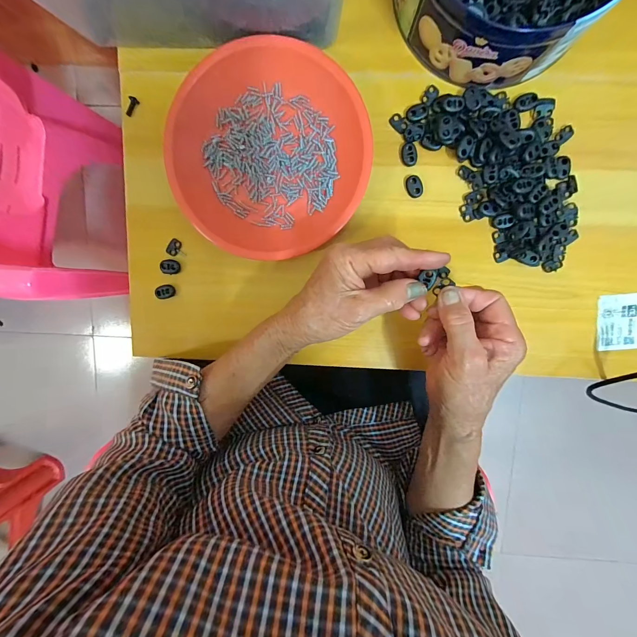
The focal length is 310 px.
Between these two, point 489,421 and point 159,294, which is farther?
point 489,421

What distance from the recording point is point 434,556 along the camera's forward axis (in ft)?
1.057

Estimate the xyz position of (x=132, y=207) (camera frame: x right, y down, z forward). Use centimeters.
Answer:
(-19.7, -11.7, 33.0)

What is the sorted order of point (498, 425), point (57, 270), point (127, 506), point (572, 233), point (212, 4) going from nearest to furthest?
point (127, 506) < point (212, 4) < point (572, 233) < point (57, 270) < point (498, 425)

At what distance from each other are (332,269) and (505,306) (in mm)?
146

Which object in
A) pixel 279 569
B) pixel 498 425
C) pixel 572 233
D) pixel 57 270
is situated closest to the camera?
pixel 279 569

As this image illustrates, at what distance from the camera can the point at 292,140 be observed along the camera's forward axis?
0.314m

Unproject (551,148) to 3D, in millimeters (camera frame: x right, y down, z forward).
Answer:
(228, -166, 306)

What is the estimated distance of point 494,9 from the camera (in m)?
0.252

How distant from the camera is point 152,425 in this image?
294 mm

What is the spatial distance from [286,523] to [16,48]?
1.122m

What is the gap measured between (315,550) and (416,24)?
0.423 m

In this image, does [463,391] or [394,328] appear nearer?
[463,391]

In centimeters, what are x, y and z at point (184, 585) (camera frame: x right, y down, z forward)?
(-6.8, 13.6, 15.9)

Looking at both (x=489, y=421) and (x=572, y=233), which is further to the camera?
(x=489, y=421)

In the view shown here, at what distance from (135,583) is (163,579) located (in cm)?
1.2

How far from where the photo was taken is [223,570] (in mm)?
173

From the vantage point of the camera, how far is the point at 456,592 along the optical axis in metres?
0.290

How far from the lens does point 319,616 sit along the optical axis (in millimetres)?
156

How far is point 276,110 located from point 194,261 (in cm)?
17.4

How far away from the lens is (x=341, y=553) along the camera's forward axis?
0.189m

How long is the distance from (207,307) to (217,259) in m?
0.054

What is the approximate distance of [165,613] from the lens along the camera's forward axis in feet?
0.479
